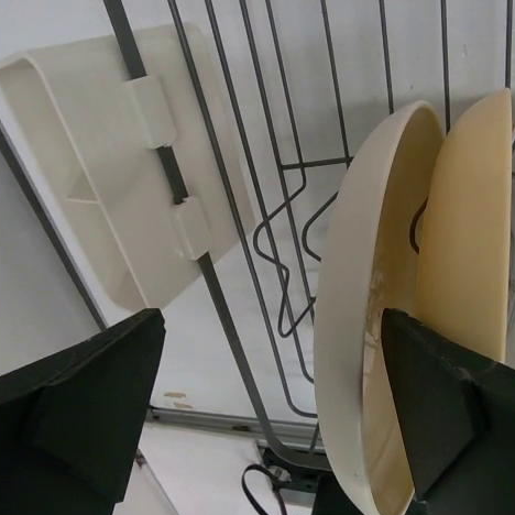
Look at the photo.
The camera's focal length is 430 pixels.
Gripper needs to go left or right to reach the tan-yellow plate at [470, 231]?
right
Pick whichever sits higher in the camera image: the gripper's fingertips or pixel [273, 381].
the gripper's fingertips
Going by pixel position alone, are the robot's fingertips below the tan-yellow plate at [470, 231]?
yes
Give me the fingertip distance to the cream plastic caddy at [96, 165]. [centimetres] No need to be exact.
around 10 centimetres
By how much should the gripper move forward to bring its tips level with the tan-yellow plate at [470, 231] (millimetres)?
around 7 millimetres
